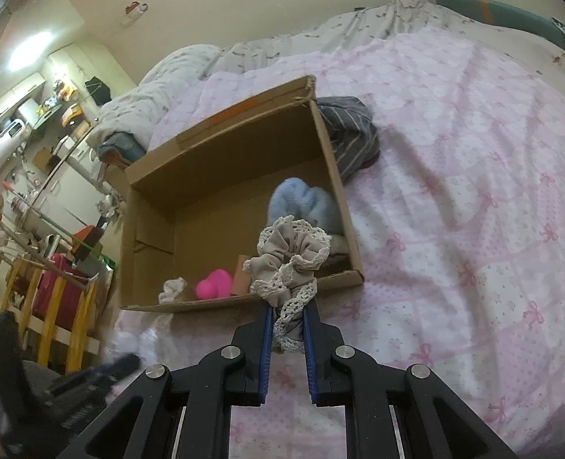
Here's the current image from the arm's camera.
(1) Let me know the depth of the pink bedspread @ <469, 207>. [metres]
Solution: Approx. 0.215 m.
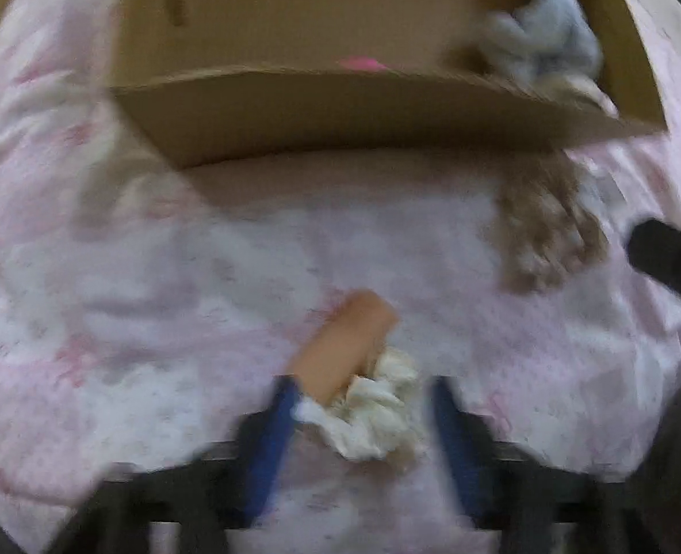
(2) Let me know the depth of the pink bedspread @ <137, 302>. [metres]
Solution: Approx. 0.135 m.
